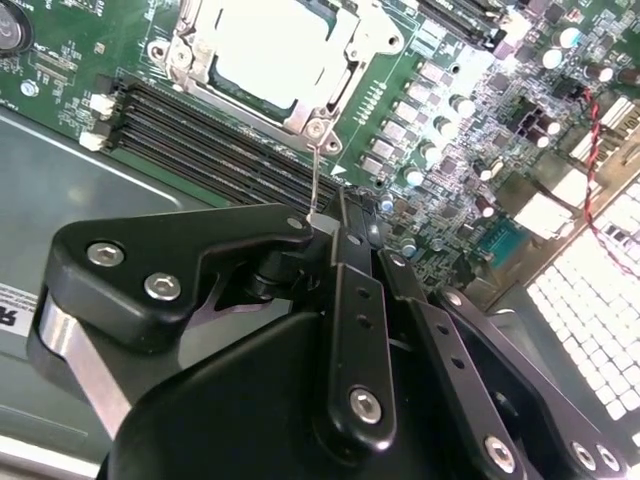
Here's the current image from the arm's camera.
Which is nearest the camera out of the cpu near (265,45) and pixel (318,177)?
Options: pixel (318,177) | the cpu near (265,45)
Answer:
the cpu near (265,45)
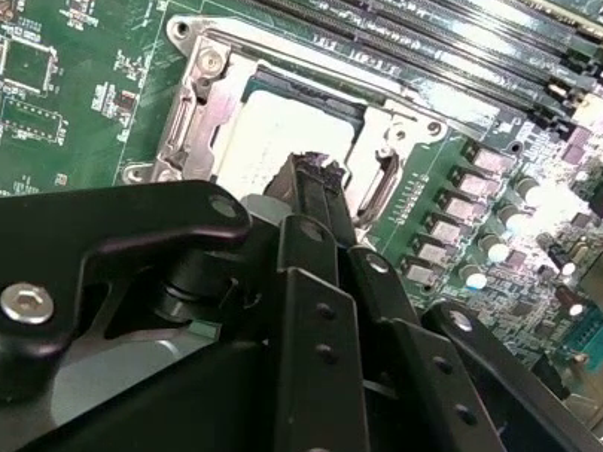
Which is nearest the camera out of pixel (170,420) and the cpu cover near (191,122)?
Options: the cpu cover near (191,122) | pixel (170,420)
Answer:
pixel (170,420)
